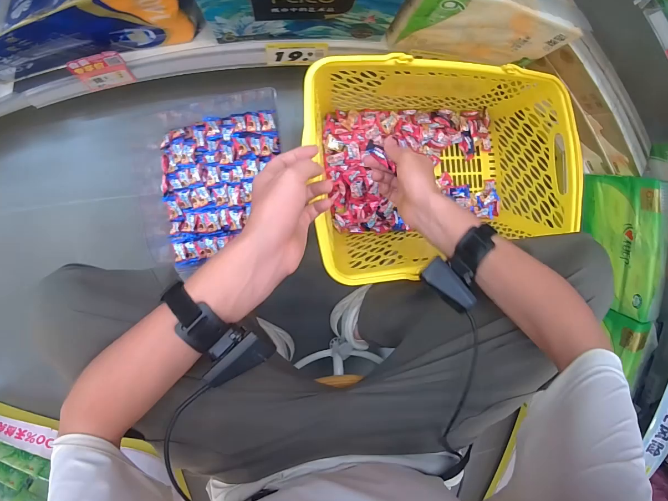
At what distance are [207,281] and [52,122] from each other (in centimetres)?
68.1

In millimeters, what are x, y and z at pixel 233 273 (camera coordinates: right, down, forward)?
(-81, 19, 265)

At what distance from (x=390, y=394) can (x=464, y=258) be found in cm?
17.9

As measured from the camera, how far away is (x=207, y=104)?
548 millimetres

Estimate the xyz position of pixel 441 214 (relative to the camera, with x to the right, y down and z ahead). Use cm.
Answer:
(12.3, -4.1, 37.4)

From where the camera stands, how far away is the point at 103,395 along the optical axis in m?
0.219

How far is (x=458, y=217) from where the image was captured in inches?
14.29

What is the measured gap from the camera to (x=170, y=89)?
55.6 centimetres

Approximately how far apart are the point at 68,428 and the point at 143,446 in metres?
0.139

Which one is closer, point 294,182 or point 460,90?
point 294,182

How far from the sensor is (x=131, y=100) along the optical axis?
0.550 meters

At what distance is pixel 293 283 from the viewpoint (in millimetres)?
686

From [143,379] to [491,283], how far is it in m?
0.354

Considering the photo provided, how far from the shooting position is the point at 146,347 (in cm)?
24.1

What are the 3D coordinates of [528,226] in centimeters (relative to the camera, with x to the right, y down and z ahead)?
(38.1, -4.5, 58.6)

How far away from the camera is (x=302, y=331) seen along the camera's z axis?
701 mm

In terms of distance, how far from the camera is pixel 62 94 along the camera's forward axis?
462mm

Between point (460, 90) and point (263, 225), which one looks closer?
point (263, 225)

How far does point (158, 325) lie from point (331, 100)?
44.6cm

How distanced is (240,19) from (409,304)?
48.0cm
